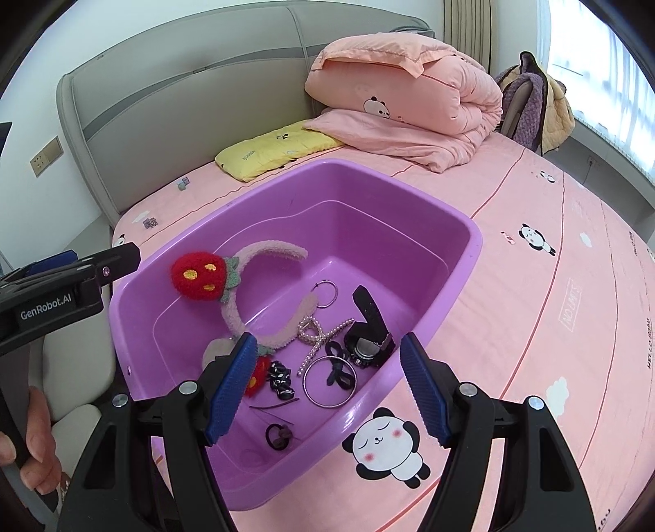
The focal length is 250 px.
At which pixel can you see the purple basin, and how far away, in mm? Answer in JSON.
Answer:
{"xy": [414, 204], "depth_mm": 289}

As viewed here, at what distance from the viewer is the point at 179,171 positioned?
735 millimetres

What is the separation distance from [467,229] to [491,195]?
521 millimetres

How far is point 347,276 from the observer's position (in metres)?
0.440

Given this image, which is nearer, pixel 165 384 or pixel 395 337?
pixel 165 384

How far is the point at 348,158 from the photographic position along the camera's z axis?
2.419ft

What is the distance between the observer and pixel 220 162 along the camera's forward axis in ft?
2.427

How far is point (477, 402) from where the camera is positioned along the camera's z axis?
6.6 cm

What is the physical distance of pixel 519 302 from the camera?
37.8cm

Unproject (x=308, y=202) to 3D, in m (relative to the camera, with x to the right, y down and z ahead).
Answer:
(-0.031, -0.113, 0.360)

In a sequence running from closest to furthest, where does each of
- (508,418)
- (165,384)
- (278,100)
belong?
(508,418)
(165,384)
(278,100)

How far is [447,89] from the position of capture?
492 mm

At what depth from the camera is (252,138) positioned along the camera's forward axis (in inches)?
31.64

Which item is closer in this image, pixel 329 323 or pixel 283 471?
pixel 283 471

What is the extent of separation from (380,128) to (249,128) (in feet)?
1.574

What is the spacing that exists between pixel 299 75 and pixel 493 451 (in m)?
1.209

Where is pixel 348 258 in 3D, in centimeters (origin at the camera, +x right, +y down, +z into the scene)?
(3.3, -3.7, 44.3)

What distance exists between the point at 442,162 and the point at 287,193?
565mm
